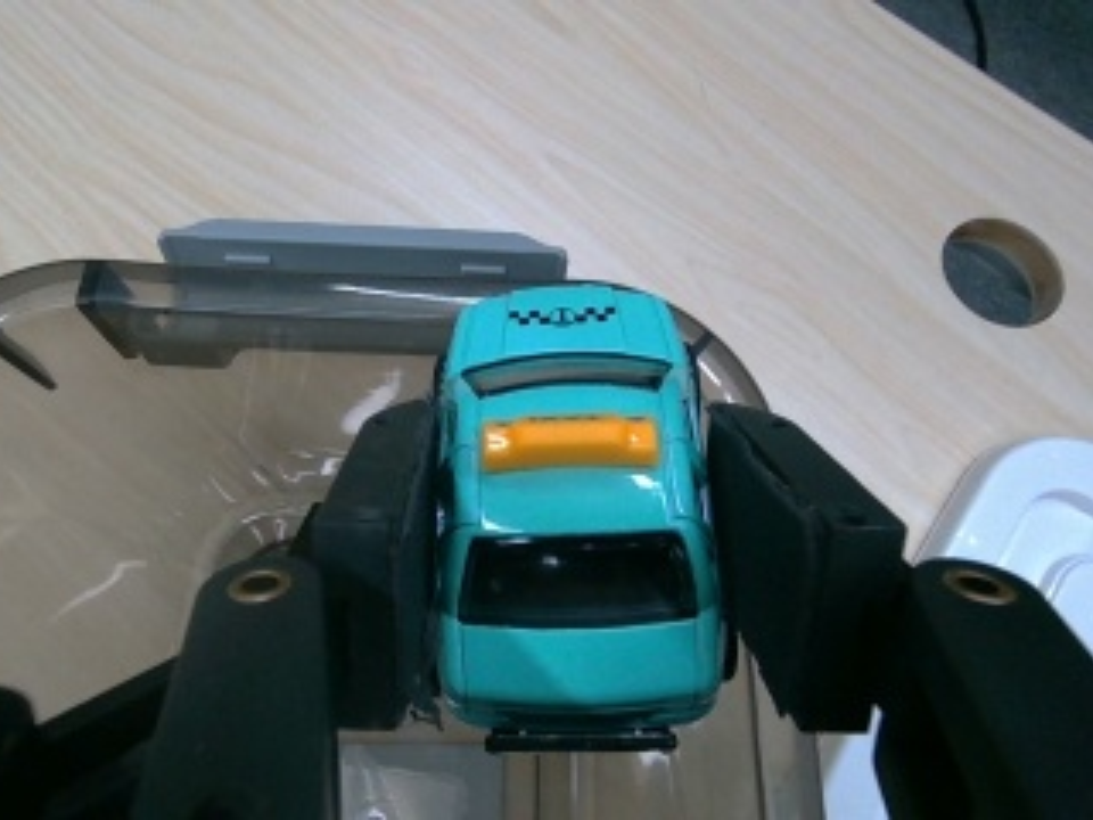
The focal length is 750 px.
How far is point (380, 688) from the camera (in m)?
0.074
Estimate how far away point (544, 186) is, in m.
0.301
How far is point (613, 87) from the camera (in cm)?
31.9
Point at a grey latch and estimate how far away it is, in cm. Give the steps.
Pixel: (363, 251)
Edge pixels: (158, 241), (564, 261)
Apparent size = √((564 - 158)² + (261 - 241)²) = 406 px
True size ≈ 8.9 cm
Depth = focal length × true size / apparent size = 750 × 8.9 / 406 = 16.4 cm
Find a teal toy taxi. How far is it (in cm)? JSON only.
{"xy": [572, 514], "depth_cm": 8.6}
